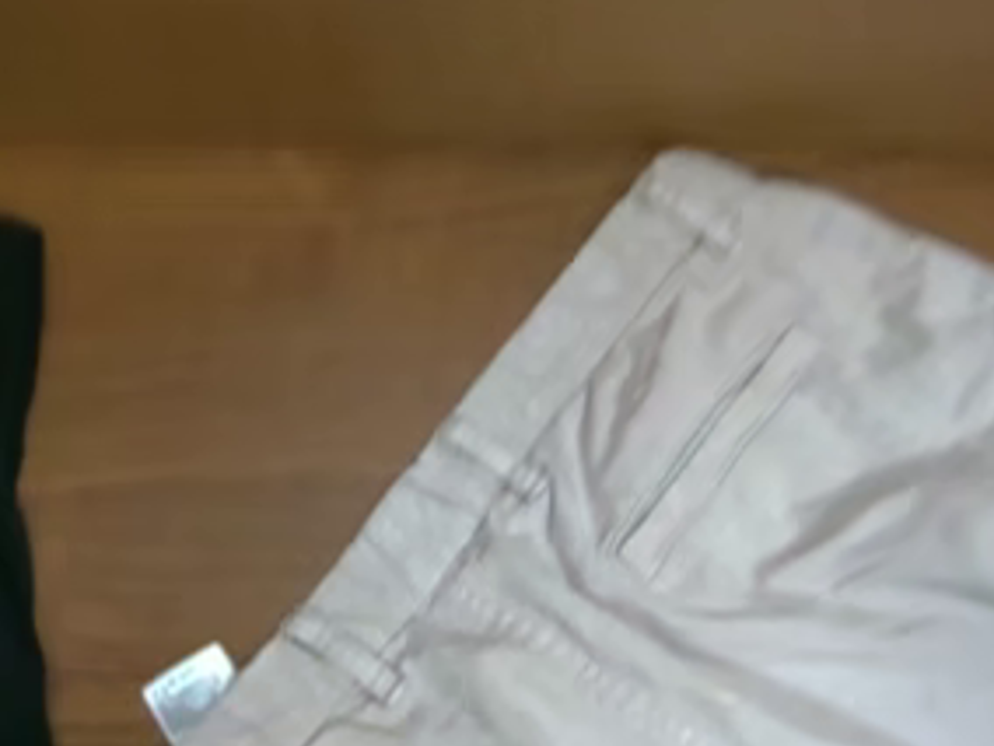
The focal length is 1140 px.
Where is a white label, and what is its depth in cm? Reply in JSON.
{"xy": [183, 691], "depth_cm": 46.8}
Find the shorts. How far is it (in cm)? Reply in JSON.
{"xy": [827, 562], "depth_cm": 48.1}
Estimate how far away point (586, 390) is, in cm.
50.7
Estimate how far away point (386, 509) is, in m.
0.491
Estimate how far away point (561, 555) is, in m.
0.484
